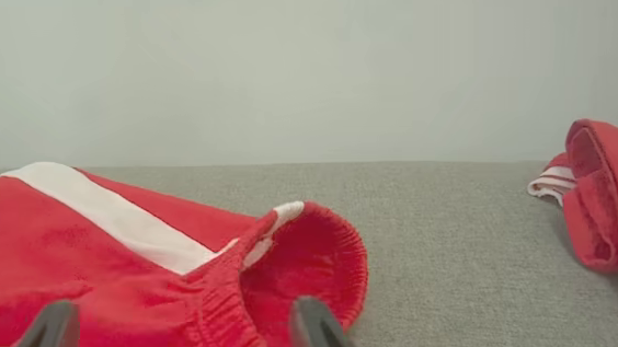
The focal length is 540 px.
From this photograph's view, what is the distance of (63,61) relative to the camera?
528 millimetres

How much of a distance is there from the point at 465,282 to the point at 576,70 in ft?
1.076

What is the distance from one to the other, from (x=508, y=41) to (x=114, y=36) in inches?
13.50

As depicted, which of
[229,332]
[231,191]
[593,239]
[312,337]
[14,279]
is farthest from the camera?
[231,191]

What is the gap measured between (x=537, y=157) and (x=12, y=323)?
0.487 m

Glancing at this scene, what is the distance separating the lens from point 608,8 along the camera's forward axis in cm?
50.0

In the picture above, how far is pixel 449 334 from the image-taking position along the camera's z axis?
223 millimetres

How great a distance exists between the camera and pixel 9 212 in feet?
0.821

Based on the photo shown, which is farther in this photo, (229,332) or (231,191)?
(231,191)

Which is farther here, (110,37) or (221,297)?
(110,37)

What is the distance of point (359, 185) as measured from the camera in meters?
0.362

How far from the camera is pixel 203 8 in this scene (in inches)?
19.98

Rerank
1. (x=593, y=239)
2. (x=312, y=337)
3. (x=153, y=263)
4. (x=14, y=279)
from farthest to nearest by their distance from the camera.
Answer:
(x=593, y=239), (x=153, y=263), (x=14, y=279), (x=312, y=337)

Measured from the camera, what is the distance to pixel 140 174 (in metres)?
0.400

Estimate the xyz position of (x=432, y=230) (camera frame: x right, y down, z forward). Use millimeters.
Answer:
(64, 31, 299)

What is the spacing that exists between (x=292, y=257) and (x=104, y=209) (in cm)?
10.1

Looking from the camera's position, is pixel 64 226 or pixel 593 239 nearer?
pixel 64 226

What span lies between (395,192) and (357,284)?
124 mm

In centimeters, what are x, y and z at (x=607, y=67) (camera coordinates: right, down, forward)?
(24.1, -8.1, 51.7)

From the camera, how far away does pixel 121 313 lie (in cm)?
16.6

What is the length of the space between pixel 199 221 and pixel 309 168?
13.2 centimetres

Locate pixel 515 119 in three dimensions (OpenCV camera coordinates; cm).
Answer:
(17.8, -4.3, 53.6)

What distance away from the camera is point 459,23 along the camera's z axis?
0.507 m
